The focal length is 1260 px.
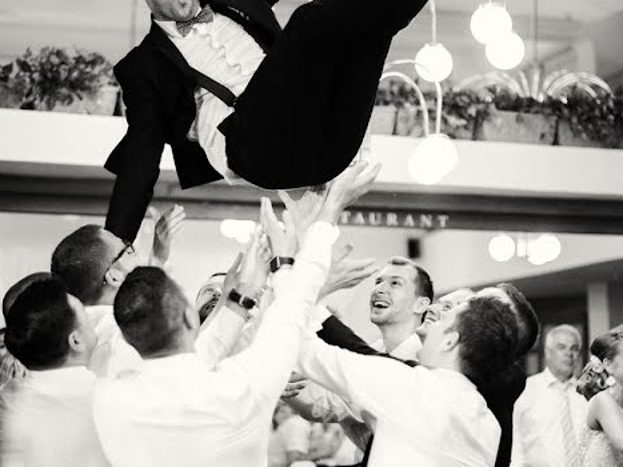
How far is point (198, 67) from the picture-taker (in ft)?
10.2

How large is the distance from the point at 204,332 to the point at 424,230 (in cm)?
682

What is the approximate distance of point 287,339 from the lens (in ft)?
8.72

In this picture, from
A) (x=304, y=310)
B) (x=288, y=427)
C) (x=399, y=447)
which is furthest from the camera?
(x=288, y=427)

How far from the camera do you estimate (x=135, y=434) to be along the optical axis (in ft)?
8.61

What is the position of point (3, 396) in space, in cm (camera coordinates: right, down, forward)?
(-75, 40, 308)

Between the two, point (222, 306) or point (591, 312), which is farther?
point (591, 312)

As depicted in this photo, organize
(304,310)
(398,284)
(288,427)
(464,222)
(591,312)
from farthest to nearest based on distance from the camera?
(591,312)
(464,222)
(288,427)
(398,284)
(304,310)

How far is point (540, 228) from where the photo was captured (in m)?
9.28

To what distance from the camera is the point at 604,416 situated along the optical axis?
4.26 meters

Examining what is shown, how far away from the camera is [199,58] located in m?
3.13

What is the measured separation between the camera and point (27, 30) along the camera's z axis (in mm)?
13879

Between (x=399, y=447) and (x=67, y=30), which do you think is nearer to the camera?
(x=399, y=447)

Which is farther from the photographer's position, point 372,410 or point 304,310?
point 372,410

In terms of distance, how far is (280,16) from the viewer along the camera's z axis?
13.7 metres

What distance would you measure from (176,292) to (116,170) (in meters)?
0.61

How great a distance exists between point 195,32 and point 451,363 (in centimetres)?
109

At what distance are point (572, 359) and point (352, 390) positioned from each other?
3762 mm

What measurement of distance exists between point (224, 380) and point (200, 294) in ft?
4.97

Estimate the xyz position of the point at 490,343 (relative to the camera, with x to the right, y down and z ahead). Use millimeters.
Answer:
(468, 288, 3288)

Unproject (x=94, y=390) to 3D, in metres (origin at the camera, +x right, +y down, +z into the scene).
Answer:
(-0.50, 0.36, 2.91)

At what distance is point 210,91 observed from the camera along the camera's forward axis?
122 inches

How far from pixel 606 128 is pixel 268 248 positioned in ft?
21.1
